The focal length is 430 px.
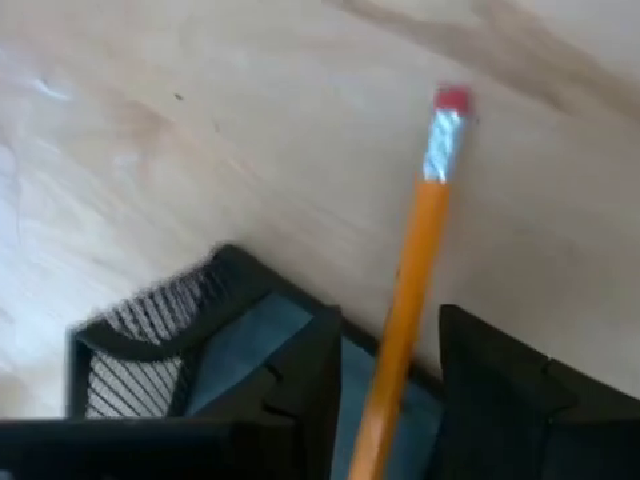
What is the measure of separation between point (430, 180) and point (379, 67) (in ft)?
0.087

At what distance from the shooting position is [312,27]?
9.6cm

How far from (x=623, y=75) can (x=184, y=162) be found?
0.353ft

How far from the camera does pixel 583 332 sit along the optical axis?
91 mm

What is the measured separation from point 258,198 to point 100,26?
0.066m

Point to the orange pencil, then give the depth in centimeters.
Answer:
(403, 300), 9.9 centimeters

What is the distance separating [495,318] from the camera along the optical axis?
0.099 metres

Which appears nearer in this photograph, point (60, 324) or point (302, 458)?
point (302, 458)

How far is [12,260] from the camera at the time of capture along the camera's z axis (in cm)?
19.3

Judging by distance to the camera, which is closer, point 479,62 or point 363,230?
point 479,62

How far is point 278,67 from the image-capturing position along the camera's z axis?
0.103m

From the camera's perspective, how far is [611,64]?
73 millimetres

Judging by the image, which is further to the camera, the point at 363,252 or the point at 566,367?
the point at 363,252

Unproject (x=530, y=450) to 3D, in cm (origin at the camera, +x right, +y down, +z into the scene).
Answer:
(3.1, 3.1, 6.1)

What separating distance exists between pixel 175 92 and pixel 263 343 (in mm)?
74

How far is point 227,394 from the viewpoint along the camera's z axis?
65 millimetres

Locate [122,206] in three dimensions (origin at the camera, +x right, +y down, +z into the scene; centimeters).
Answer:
(-6.5, -1.1, 14.7)

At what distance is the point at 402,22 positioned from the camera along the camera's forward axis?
87mm
